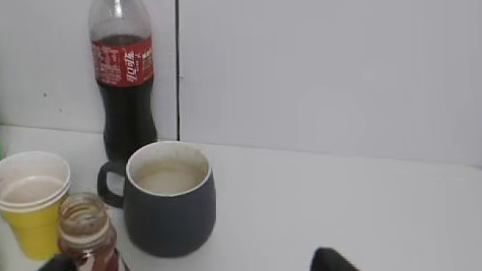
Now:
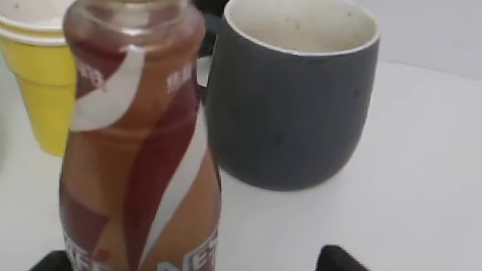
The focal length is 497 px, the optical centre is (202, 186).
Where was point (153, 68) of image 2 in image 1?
[98, 259]
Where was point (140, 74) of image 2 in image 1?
[93, 262]
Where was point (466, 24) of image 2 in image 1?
[279, 124]
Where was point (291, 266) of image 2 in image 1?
out of view
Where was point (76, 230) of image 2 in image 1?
out of view
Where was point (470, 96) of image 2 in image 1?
[287, 170]
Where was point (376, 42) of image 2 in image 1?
[209, 178]
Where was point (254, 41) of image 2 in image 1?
[143, 191]
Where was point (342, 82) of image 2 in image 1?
[194, 204]
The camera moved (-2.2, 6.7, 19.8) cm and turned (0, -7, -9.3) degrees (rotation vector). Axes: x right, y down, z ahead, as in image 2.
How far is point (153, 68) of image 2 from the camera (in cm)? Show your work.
Same point in image 1: (98, 259)
Lens distortion: small
With the camera's turn undone = (98, 259) rotated by (0, 7, 9.3) degrees = (150, 245)
Disparity in y = 245 - 68 = 177 px
Pixels from centre = 245 - 186 = 59 px
Depth = (focal length * move down - pixels from centre * move ahead) / disparity = (497 * 6.7 - 59 * 19.8) / 177 = (3329.9 - 1168.2) / 177 = 2161.7 / 177 = 12.2 cm
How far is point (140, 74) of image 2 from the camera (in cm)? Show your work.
Same point in image 1: (93, 262)
Lens distortion: small
With the camera's turn undone = (93, 262) rotated by (0, 7, 9.3) degrees = (144, 247)
Disparity in y = 247 - 74 = 173 px
Pixels from centre = 247 - 186 = 61 px
Depth = (focal length * move down - pixels from centre * move ahead) / disparity = (497 * 6.7 - 61 * 19.8) / 173 = (3329.9 - 1207.8) / 173 = 2122.1 / 173 = 12.3 cm
